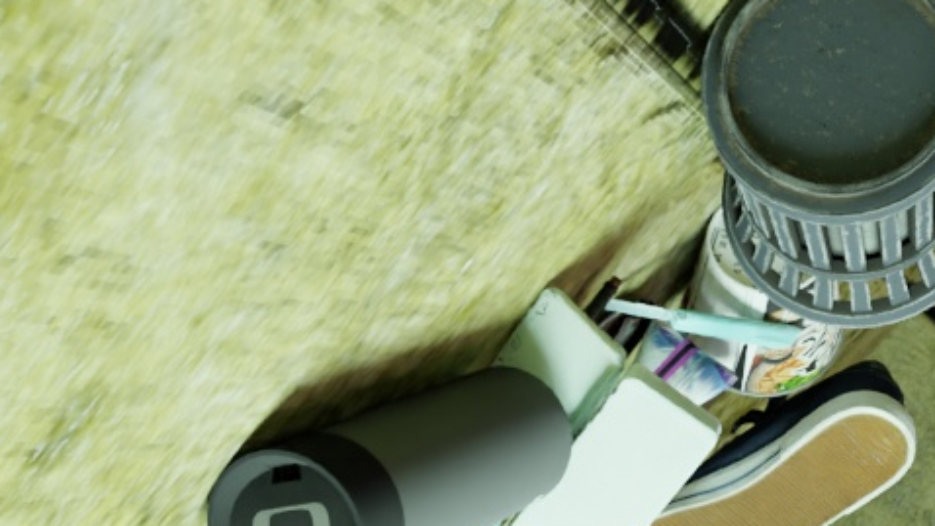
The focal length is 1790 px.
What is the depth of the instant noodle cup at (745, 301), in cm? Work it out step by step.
Opposite edges: (703, 233), (833, 362)
True size ≈ 13.1 cm
Apparent size = √((833 − 703)² + (362 − 233)²) = 183 px
Depth = focal length × true size ÷ apparent size = 1790 × 13.1 ÷ 183 = 128.1 cm
